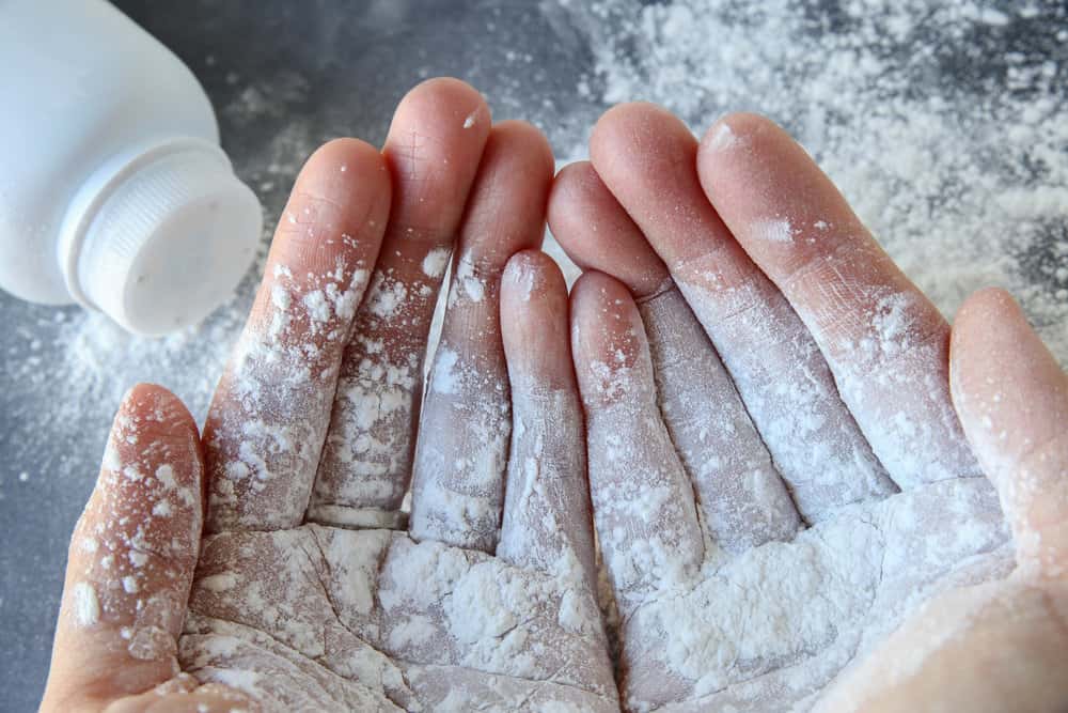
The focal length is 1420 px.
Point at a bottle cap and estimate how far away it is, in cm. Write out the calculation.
Pixel: (167, 239)
Edge pixels: (100, 310), (231, 169)
Size in pixels = sqrt((231 - 100)^2 + (310 - 169)^2) = 192 px
Physical size ≈ 3.6 cm
Depth = focal length * physical size / size in pixels = 1420 * 3.6 / 192 = 26.6 cm
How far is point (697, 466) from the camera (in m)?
0.250
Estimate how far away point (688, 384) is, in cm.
25.1
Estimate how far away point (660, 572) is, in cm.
24.3
